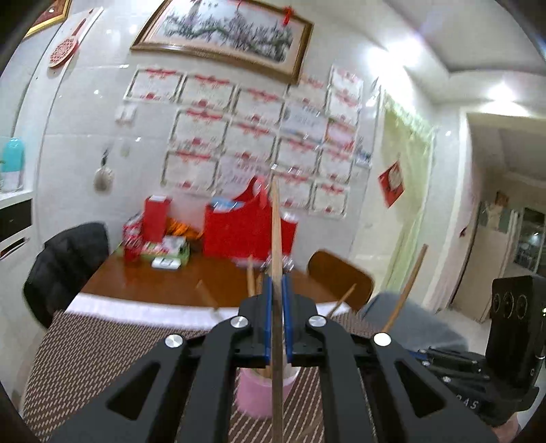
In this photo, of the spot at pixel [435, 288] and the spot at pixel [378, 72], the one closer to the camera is the spot at pixel [378, 72].
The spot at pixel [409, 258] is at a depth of 181.6 cm.
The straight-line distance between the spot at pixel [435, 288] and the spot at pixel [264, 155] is 200.2 cm.
